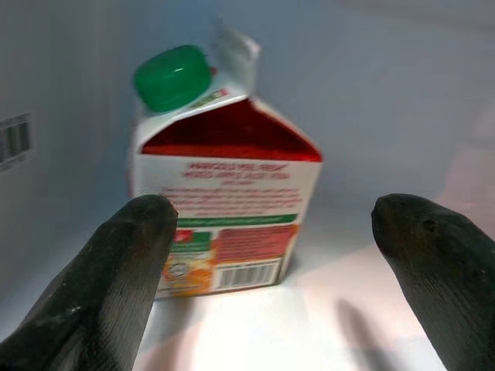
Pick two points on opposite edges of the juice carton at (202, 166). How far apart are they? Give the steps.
Physical size ≈ 6.4 cm
Endpoints: (131, 184), (311, 140)
Size in pixels = √((311 − 131)² + (184 − 140)²) = 185 px
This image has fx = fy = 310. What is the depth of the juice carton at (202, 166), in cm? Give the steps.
Depth = focal length × physical size ÷ size in pixels = 310 × 6.4 ÷ 185 = 10.7 cm
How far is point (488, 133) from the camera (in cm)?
22.9
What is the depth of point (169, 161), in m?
0.099
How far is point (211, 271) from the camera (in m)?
0.130
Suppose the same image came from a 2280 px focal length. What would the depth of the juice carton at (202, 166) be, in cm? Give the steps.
Depth = focal length × physical size ÷ size in pixels = 2280 × 6.4 ÷ 185 = 78.9 cm
